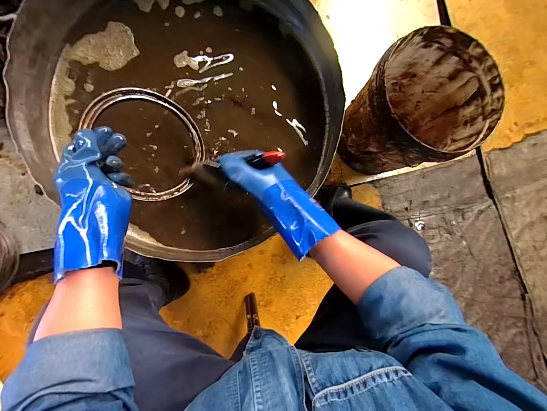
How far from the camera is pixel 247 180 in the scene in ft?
1.18

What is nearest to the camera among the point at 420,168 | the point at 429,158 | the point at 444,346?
the point at 444,346

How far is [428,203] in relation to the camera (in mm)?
801

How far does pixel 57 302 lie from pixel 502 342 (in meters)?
1.13

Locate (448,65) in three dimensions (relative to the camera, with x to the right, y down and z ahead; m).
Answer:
(0.445, -0.355, 0.605)

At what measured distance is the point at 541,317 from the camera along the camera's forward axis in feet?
2.39

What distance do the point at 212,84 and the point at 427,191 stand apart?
0.76 m

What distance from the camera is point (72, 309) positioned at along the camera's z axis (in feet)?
0.87

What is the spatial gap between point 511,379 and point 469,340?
54 mm

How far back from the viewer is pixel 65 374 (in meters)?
0.23

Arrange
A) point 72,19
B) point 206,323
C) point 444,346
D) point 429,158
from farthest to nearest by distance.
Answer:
point 206,323
point 429,158
point 72,19
point 444,346

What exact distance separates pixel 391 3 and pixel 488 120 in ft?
2.14

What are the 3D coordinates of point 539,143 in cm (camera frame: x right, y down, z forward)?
(88.7, -20.6, 79.2)

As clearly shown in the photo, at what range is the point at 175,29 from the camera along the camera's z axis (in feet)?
1.57

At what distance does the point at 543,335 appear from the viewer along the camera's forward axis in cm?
72.9

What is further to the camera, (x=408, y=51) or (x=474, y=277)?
(x=474, y=277)

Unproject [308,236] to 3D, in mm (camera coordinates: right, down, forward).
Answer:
(48, 43, 326)

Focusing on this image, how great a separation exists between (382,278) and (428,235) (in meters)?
0.63

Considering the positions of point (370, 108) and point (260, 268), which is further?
point (260, 268)

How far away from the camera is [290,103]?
51.2 centimetres

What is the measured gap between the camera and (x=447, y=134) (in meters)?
0.65

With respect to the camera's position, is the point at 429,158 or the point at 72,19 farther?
the point at 429,158

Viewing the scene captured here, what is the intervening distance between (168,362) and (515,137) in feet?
3.82
